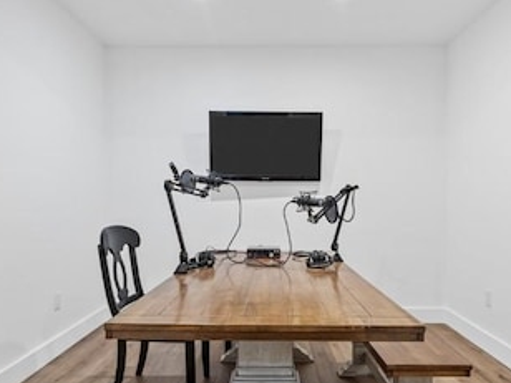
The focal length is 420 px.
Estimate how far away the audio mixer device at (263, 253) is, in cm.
250.0
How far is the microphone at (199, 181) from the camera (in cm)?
216.4
